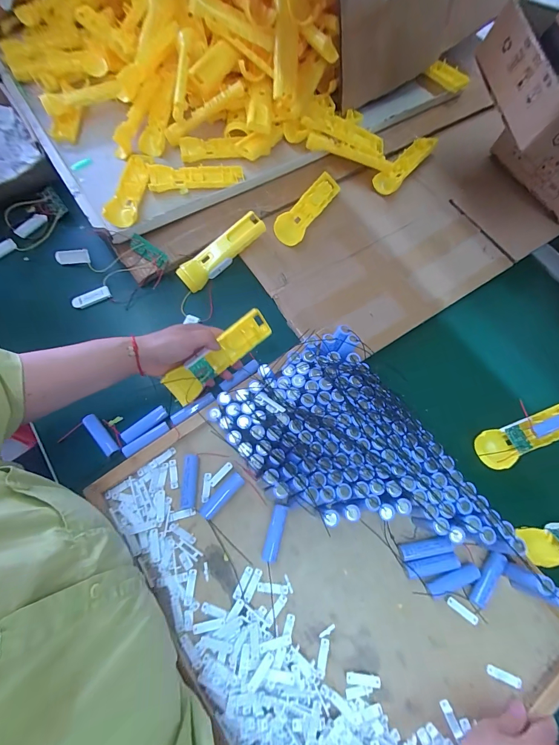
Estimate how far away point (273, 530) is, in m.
0.416
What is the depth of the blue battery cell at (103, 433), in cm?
46.4
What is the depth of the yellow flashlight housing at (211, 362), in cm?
47.3
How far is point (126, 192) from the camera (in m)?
0.555
